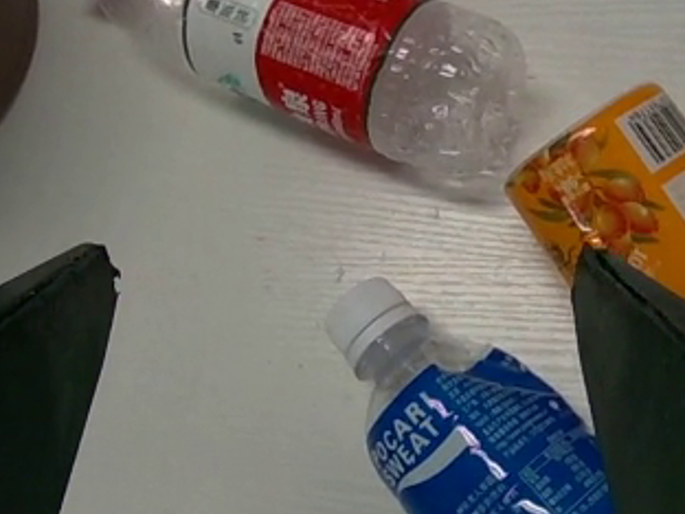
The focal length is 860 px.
Q1. How far is the spot at (653, 192) to point (358, 313)? Roughly is fine.
A1. 11 centimeters

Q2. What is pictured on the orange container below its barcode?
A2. Orange fruits with green leaves

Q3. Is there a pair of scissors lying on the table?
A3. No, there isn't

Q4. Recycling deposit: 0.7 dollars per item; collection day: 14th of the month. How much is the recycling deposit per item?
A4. 0.7 dollars

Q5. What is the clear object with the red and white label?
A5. A plastic bottle

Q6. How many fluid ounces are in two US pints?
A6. There are 32 US fluid ounces in two US pints.

